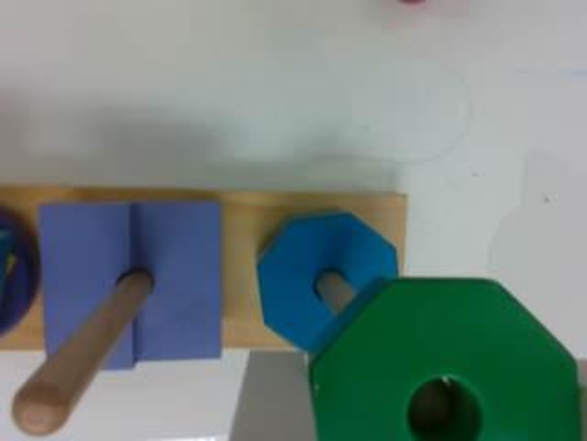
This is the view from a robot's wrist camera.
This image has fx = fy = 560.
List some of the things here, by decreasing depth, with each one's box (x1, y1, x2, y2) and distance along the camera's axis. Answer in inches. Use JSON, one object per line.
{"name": "wooden peg board", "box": [0, 186, 407, 349], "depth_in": 11.9}
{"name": "purple round block", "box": [0, 208, 39, 336], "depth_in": 11.1}
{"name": "blue octagonal block", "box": [257, 211, 398, 351], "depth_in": 10.7}
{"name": "purple rectangular block", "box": [39, 202, 222, 369], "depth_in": 10.1}
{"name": "teal block", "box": [0, 230, 13, 307], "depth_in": 9.7}

